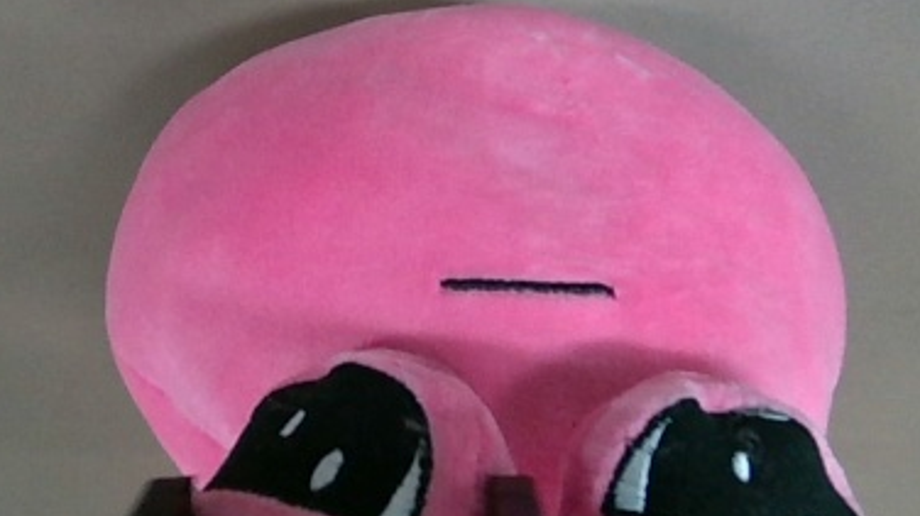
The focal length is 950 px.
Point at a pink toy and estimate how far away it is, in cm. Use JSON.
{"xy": [448, 248], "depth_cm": 19.0}
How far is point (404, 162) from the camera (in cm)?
19.7
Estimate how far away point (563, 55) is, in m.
0.21
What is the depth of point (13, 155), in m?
0.29
